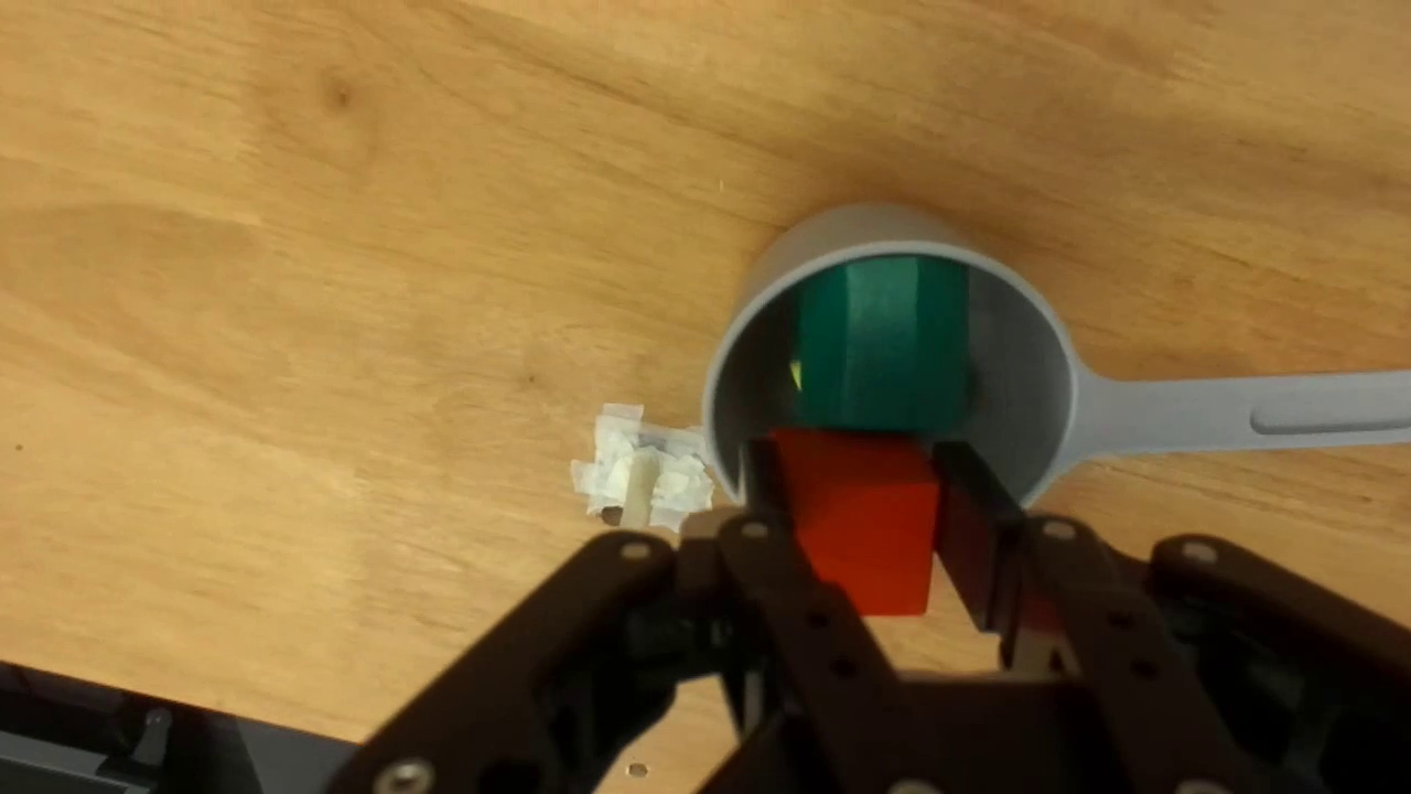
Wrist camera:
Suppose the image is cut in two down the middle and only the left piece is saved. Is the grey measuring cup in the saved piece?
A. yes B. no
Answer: B
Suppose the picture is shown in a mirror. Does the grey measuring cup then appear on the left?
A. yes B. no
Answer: A
